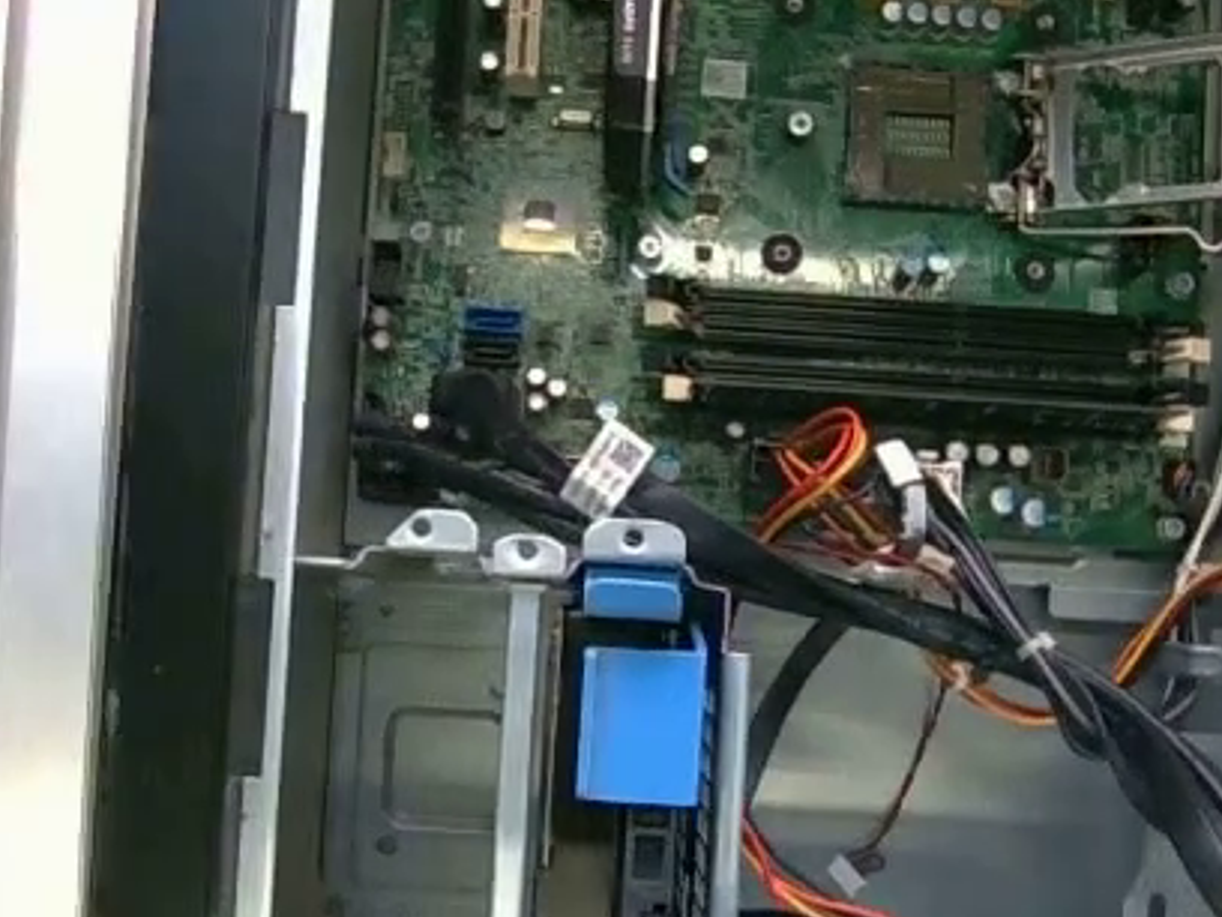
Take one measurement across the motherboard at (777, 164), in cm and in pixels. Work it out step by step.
True size ~ 23.8 cm
Edges: (379, 136), (1221, 196)
Size in the image = sqrt((1221 - 379)**2 + (196 - 136)**2) = 844 px
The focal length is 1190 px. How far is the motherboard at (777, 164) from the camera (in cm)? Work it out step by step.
Distance from the camera = focal length * true size / size in the image = 1190 * 23.8 / 844 = 33.6 cm
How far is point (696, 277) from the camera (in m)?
0.344
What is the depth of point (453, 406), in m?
0.303
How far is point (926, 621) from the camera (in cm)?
29.7
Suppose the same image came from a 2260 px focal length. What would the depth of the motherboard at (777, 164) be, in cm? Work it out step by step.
Distance from the camera = focal length * true size / size in the image = 2260 * 23.8 / 844 = 63.7 cm
